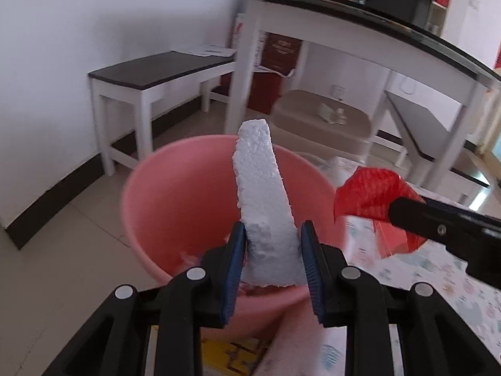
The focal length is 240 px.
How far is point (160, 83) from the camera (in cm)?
66.6
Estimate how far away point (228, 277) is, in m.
0.080
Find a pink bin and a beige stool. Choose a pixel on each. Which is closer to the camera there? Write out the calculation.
Pink bin: at (180, 196), depth ~ 29.0 cm
Beige stool: at (296, 125), depth ~ 56.5 cm
Depths: 29.0 < 56.5
Answer: pink bin
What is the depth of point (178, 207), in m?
0.291
